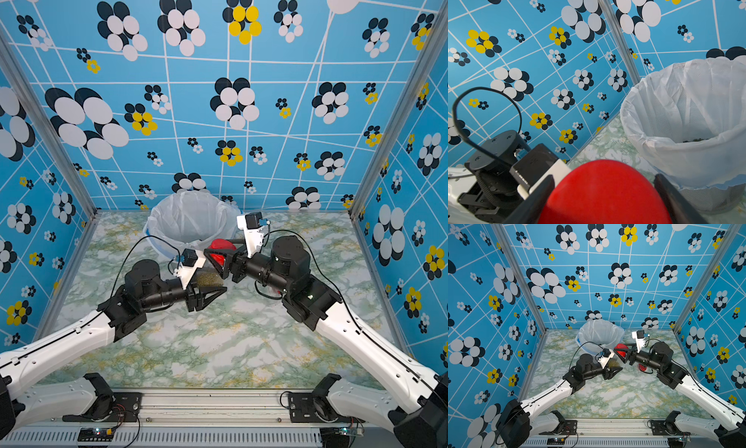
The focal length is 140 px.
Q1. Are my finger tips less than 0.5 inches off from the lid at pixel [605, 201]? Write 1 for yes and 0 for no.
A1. 0

